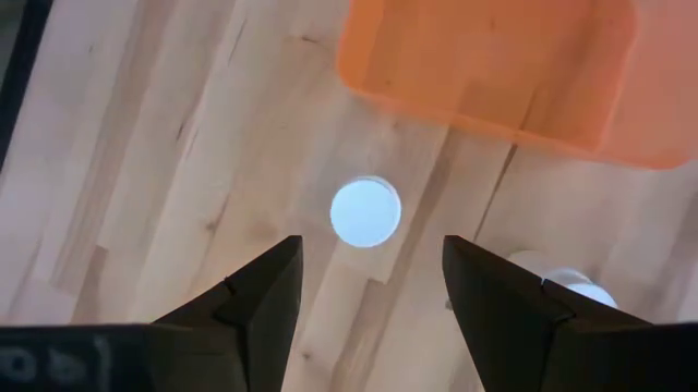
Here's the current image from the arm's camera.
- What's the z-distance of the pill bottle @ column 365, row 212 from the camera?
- 18.2 cm
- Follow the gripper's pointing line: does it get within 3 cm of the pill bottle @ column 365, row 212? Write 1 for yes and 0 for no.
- 1
